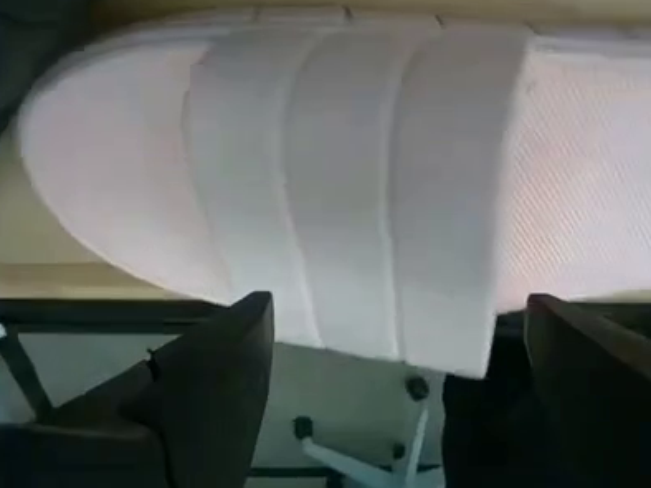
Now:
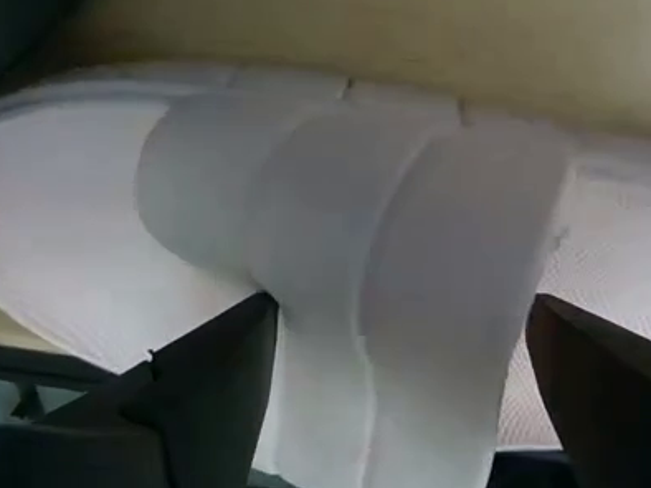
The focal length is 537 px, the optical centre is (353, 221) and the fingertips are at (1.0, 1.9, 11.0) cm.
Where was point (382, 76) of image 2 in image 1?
[368, 4]
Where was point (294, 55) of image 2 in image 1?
out of view
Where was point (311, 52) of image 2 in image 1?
out of view
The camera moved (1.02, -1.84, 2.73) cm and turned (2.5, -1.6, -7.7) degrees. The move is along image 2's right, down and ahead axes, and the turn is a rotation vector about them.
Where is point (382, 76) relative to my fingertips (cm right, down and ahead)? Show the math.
In image 1: (368, 4)
Lens distortion: small
With the camera's turn undone = (368, 4) rotated by (-2.5, 1.6, 7.7) degrees = (410, 35)
Disparity in y = 35 - 76 = -41 px
Pixels from centre = 35 - 221 = -186 px
Depth = (focal length * move down - pixels from centre * move ahead) / disparity = (537 * (-1.84) - (-186) * 2.73) / (-41) = (-988.08 - (-507.78)) / (-41) = -480.3 / (-41) = 11.7 cm
Right of the camera = (x - centre x) * depth / focal length = (382 - 353) * 11.7 / 537 = 0.6 cm
Down from the camera = (y - centre y) * depth / focal length = (76 - 221) * 11.7 / 537 = -3.2 cm
From the fingertips = (right, down, depth) - fingertips = (0.6, -3.2, 11.7) - (1.0, 1.9, 11.0) = (-0.4, -5.1, 0.7) cm
Would closing now pinch that exact spot? no
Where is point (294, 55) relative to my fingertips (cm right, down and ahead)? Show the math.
In image 1: out of view, so can't triangulate
Estimated depth: about 12.0 cm
Right of the camera = (x - centre x) * depth / focal length = (294 - 353) * 12.0 / 537 = -1.3 cm
Down from the camera = (y - centre y) * depth / focal length = (55 - 221) * 12.0 / 537 = -3.7 cm
From the fingertips = (right, down, depth) - fingertips = (-1.3, -3.7, 12.0) - (1.0, 1.9, 11.0) = (-2.3, -5.6, 1.0) cm
Would closing now pinch that exact spot? no
